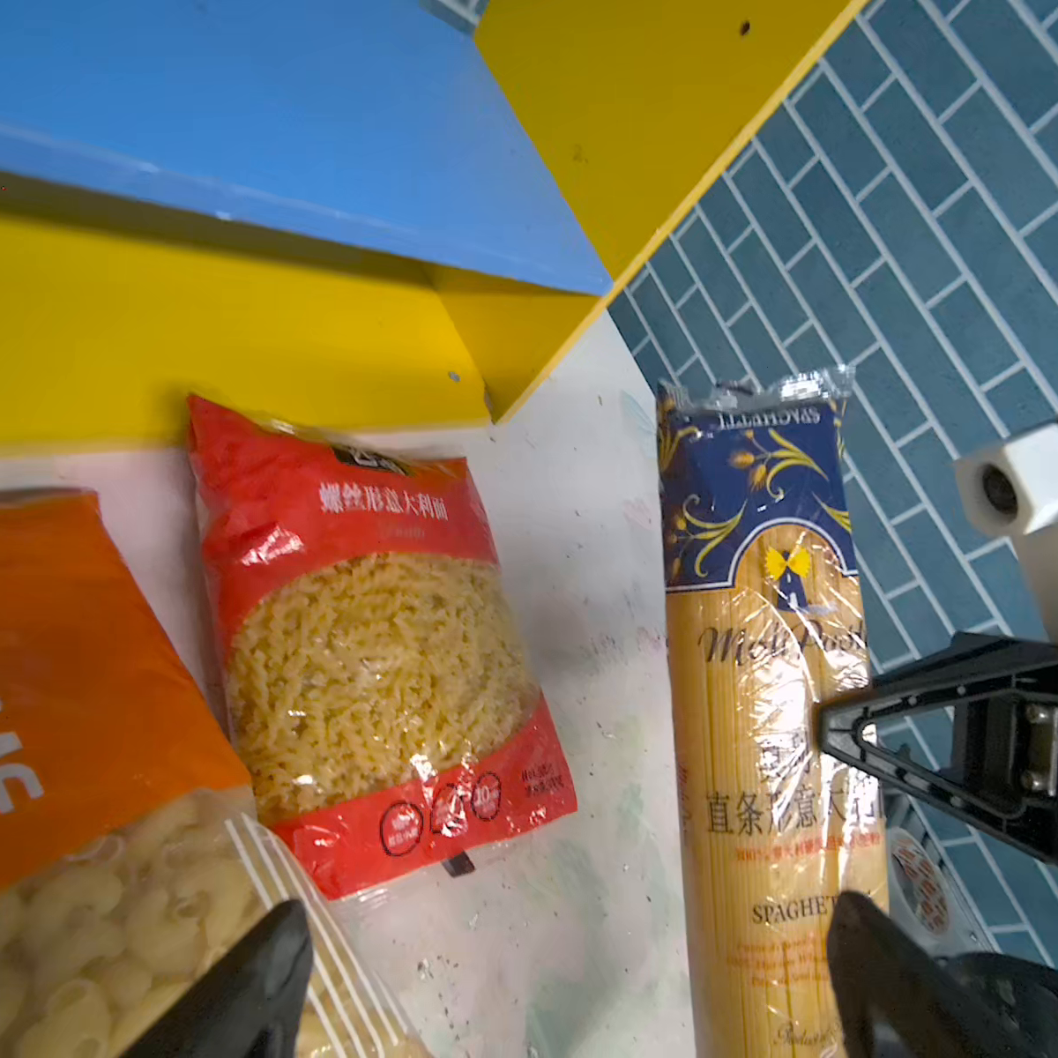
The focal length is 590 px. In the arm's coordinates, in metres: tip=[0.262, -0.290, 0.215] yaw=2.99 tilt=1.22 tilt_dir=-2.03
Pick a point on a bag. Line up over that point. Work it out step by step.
Bag: at (391, 721)
Going straight down, the gripper lands at: (203, 1002)
Error right in the picture ≈ 0.038 m
Error up in the picture ≈ 0.100 m
Picture right, in the arm's axes = (cos(yaw), sin(yaw)) = (cos(2.99), sin(2.99)) = (-0.989, 0.151)
Picture up, in the arm's axes = (-sin(yaw), cos(yaw)) = (-0.151, -0.989)
Move = error right * picture right + error up * picture up = 0.038 * (-0.989, 0.151) + 0.100 * (-0.151, -0.989) = (-0.053, -0.093) m
Goal = tip + move = (0.262, -0.290) + (-0.053, -0.093) = (0.209, -0.383) m
Distance to move = sqrt((-0.053)^2 + (-0.093)^2) = 0.107 m
Lined up to begin with (within 0.02 m)? 0.107 >= 0.02, so no
